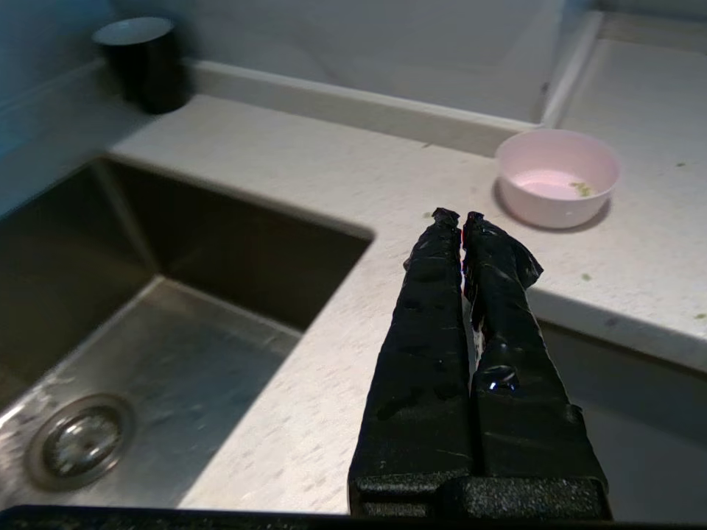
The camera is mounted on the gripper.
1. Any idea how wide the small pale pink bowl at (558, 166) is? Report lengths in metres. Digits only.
0.119
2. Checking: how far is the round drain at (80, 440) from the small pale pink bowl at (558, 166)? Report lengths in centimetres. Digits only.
61.4
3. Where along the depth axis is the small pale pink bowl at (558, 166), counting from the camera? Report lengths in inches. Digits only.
20.0
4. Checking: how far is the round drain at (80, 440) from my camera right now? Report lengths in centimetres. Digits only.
54.4
